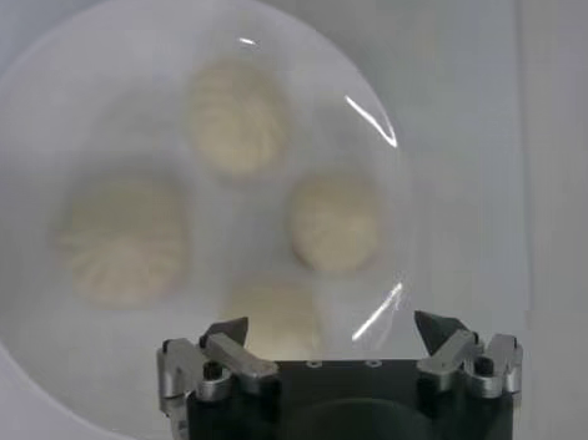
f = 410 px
How far back from the lens is pixel [517, 193]? Answer: Around 45.5 cm.
How much is the distance from pixel [124, 433] to pixel [517, 193]? Answer: Around 44.2 cm.
please estimate depth for pixel [559, 157] Answer: Around 43.2 cm.
Is pixel [165, 303] nearer the camera than pixel [465, 46], or is it the reverse? Answer: Pixel [165, 303].
How far off is pixel [195, 14] from whoever took this picture? Answer: Around 29.5 cm.
Which is nearer to the camera, would you say: pixel [347, 20] or pixel [124, 433]? Answer: Pixel [124, 433].
Roughly how far is pixel [195, 14] from pixel [559, 157] in the actual scene? Answer: Around 39.2 cm.
Please compute the straight-line distance between pixel [465, 46] and pixel [165, 303]. Answer: Around 39.5 cm.
